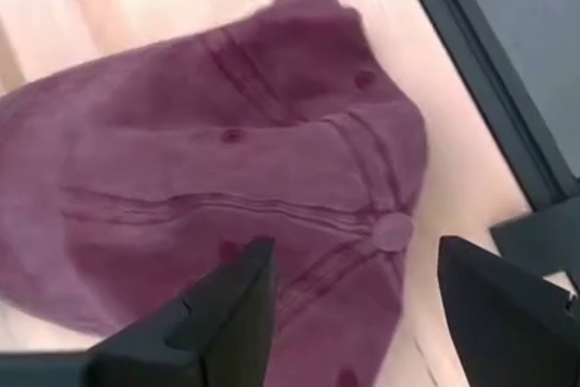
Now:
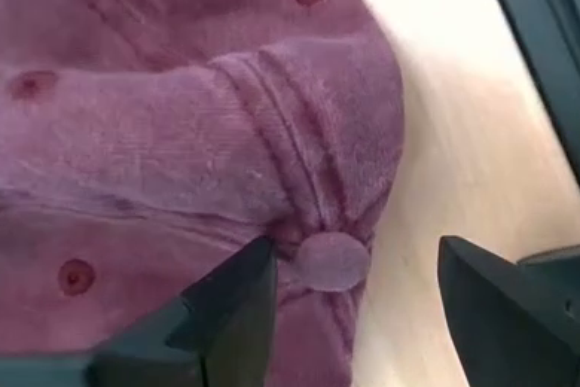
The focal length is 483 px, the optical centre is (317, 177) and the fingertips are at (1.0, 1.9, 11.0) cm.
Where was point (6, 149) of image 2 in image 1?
[222, 169]
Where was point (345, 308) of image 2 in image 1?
[399, 261]
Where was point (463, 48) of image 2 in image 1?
[446, 105]
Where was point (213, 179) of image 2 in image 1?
[329, 187]
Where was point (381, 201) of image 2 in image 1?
[418, 192]
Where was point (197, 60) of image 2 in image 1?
[303, 125]
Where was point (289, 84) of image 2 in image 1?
[367, 128]
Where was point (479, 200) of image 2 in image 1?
[463, 192]
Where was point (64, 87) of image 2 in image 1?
[251, 136]
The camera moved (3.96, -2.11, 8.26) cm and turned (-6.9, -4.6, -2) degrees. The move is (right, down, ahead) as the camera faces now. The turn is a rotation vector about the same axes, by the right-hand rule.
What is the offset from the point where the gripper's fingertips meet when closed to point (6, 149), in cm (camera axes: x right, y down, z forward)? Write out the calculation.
Match in image 1: (222, 169)
Lens distortion: small
Without the rotation = (222, 169) rotated by (6.9, 4.6, 2) degrees = (262, 108)
Disparity in x = 262 - 6 = 256 px
Pixels from centre = 262 - 317 = -55 px
Depth = (focal length * move right - pixels from centre * move ahead) / disparity = (483 * 3.96 - (-55) * 8.26) / 256 = (1912.68 - (-454.3)) / 256 = 2366.98 / 256 = 9.2 cm
Right of the camera = (x - centre x) * depth / focal length = (6 - 317) * 9.2 / 483 = -5.9 cm
Down from the camera = (y - centre y) * depth / focal length = (149 - 177) * 9.2 / 483 = -0.5 cm
From the fingertips = (right, down, depth) - fingertips = (-5.9, -0.5, 9.2) - (1.0, 1.9, 11.0) = (-6.9, -2.4, -1.8) cm
Would closing now pinch that exact spot? no
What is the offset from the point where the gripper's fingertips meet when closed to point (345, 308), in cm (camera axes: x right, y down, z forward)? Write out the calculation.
Match in image 1: (399, 261)
Lens distortion: small
Without the rotation = (399, 261) rotated by (6.9, 4.6, 2) degrees = (436, 206)
Disparity in y = 206 - 308 = -102 px
Pixels from centre = 206 - 177 = 29 px
Depth = (focal length * move down - pixels from centre * move ahead) / disparity = (483 * (-2.11) - 29 * 8.26) / (-102) = (-1019.13 - 239.54) / (-102) = -1258.67 / (-102) = 12.3 cm
Right of the camera = (x - centre x) * depth / focal length = (345 - 317) * 12.3 / 483 = 0.7 cm
Down from the camera = (y - centre y) * depth / focal length = (308 - 177) * 12.3 / 483 = 3.3 cm
From the fingertips = (right, down, depth) - fingertips = (0.7, 3.3, 12.3) - (1.0, 1.9, 11.0) = (-0.3, 1.4, 1.3) cm
Would closing now pinch that exact spot? no
